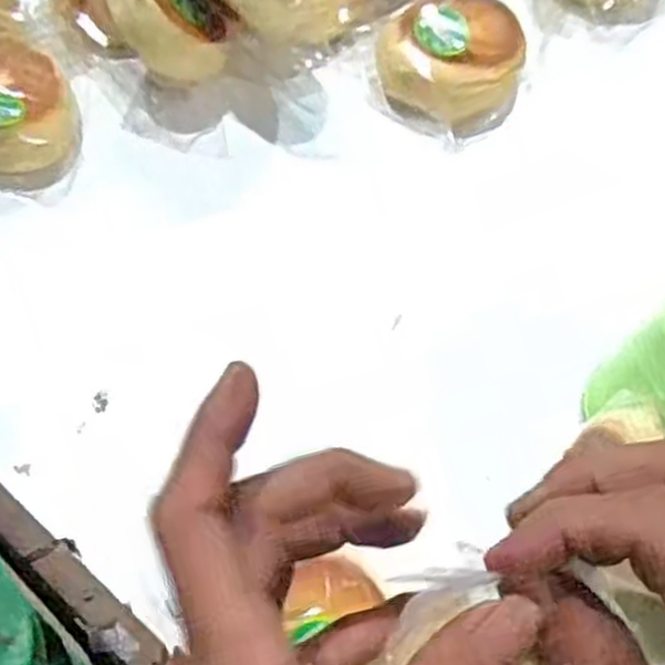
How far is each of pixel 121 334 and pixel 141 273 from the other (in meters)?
0.047

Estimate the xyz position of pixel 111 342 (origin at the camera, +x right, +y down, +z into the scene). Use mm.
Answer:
(-134, 7, 535)

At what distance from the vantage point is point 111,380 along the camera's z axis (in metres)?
0.518

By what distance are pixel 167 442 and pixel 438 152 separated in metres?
0.272

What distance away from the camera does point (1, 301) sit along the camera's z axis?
0.550 metres

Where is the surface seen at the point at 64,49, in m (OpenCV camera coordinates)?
(-0.185, -0.190, 0.641)

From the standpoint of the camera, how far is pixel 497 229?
597mm

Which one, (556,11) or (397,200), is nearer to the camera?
(397,200)

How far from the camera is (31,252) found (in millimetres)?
571

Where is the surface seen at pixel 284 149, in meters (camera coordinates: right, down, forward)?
(-0.033, -0.119, 0.620)

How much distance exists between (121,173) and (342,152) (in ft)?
0.483

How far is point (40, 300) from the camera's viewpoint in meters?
0.553

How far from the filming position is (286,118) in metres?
0.629

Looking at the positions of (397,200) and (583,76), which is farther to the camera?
(583,76)

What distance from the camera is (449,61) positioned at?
0.616 metres

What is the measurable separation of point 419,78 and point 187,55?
15.3 cm

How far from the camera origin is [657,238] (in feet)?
1.973

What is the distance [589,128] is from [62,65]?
0.367m

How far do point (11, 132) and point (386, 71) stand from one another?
24.9 cm

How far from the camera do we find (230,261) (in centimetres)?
57.5
